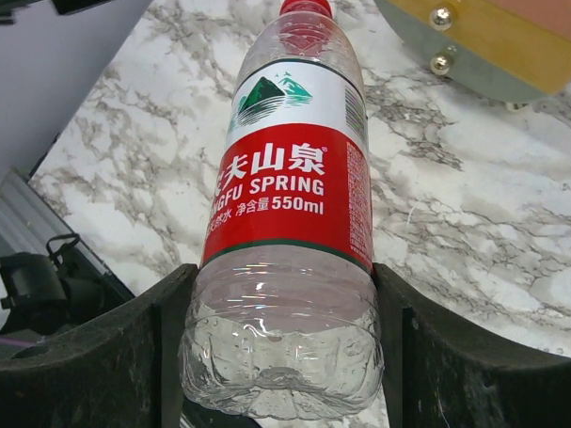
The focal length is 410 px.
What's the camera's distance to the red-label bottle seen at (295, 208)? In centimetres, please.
12.2 centimetres
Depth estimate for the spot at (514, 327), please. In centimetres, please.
40.3 centimetres
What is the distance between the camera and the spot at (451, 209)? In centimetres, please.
44.7 centimetres
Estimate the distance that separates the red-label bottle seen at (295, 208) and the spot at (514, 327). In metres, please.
0.382 metres
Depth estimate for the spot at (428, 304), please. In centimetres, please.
10.0 centimetres
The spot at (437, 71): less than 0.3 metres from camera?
nope
